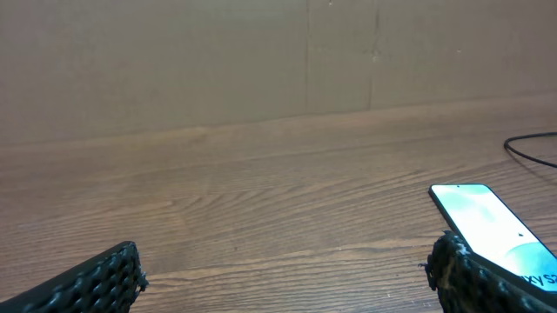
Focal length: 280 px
Please find the distance between the phone and the gripper's fingertips. I need it in cm. Number only.
Answer: 32.7
